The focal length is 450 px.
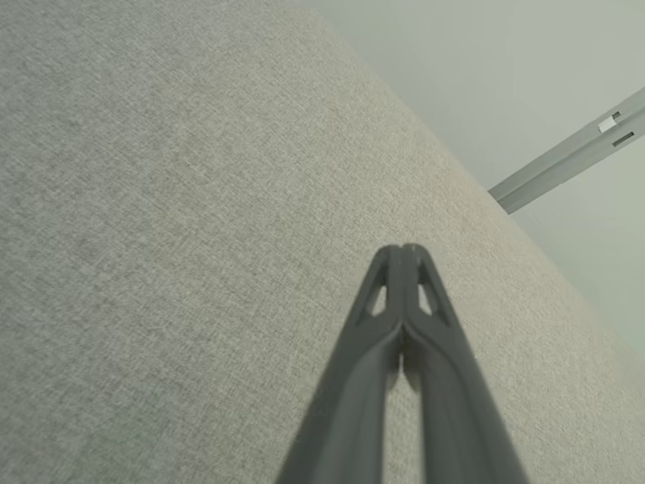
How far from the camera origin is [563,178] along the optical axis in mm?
728

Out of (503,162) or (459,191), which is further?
(503,162)

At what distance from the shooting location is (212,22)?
0.901 feet

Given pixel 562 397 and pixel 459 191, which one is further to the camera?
pixel 459 191

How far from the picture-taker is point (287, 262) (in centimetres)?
21.2

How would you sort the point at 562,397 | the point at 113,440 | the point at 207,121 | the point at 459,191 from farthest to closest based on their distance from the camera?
the point at 459,191 > the point at 562,397 > the point at 207,121 > the point at 113,440

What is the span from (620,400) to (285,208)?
0.373 m

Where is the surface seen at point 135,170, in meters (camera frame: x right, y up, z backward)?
(-0.074, 0.029, -0.189)

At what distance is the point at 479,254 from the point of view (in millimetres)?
337

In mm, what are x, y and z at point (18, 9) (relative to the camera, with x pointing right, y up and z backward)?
(-126, 97, -196)

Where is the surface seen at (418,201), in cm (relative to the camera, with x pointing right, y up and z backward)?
(7.2, 3.0, -31.8)

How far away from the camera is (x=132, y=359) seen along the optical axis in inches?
6.13

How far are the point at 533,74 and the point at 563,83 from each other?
0.049 m

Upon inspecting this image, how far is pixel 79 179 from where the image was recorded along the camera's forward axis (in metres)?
0.174

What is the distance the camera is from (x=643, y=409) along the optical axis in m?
0.414

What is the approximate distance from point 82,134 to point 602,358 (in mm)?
464

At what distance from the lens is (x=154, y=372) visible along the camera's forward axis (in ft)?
0.518

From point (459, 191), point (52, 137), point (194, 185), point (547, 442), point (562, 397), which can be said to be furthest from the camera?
point (459, 191)

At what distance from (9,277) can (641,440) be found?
18.84 inches

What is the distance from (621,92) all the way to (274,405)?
712mm

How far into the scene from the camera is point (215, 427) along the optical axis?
161 mm

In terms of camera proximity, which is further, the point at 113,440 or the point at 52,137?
the point at 52,137

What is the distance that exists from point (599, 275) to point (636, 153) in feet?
0.893
